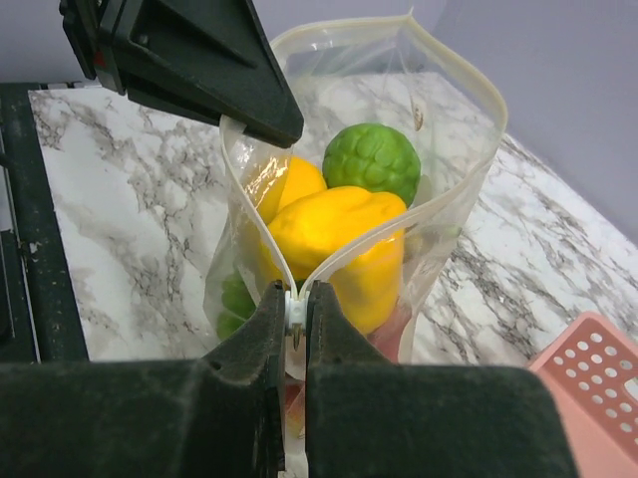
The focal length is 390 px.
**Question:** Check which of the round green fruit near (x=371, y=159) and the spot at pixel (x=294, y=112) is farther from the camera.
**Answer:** the round green fruit near (x=371, y=159)

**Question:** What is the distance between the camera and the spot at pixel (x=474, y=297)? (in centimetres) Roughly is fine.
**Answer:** 43 centimetres

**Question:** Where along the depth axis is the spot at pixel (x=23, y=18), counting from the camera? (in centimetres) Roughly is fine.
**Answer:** 46 centimetres

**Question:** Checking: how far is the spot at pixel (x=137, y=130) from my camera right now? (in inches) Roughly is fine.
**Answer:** 18 inches

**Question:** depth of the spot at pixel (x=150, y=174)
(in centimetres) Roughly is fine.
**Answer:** 43 centimetres

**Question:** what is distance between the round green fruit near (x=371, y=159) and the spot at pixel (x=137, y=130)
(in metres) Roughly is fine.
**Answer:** 0.34 metres

